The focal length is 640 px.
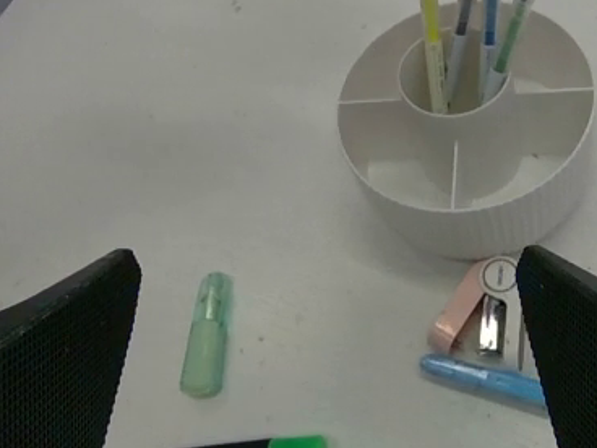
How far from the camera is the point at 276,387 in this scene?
42.1 centimetres

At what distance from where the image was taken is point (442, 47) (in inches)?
13.96

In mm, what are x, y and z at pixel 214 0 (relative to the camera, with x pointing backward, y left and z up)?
(-613, 81, 218)

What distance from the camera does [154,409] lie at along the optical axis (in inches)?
17.49

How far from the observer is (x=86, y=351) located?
124mm

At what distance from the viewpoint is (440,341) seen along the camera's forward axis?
0.379 m

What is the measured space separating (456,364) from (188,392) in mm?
176

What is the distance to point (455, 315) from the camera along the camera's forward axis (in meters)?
0.379

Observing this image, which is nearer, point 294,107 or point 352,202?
point 352,202

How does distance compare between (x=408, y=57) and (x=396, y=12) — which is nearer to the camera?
(x=408, y=57)

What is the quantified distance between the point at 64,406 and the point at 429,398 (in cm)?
30.4

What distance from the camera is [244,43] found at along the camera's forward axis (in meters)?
0.573

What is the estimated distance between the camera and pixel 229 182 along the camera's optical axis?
50.8cm

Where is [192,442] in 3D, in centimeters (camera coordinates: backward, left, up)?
(-42.5, 6.8, -14.0)

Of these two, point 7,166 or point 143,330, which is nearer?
point 143,330

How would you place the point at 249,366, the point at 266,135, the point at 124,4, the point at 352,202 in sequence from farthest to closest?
1. the point at 124,4
2. the point at 266,135
3. the point at 352,202
4. the point at 249,366

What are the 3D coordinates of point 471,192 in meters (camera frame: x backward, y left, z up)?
(-0.382, -0.105, 0.019)

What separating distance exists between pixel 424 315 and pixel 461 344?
33mm

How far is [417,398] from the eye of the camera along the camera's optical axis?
1.271 ft

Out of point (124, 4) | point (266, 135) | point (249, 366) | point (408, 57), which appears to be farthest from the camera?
point (124, 4)

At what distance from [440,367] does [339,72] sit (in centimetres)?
25.9

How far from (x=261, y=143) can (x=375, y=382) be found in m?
0.213

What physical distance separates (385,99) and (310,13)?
0.226 m
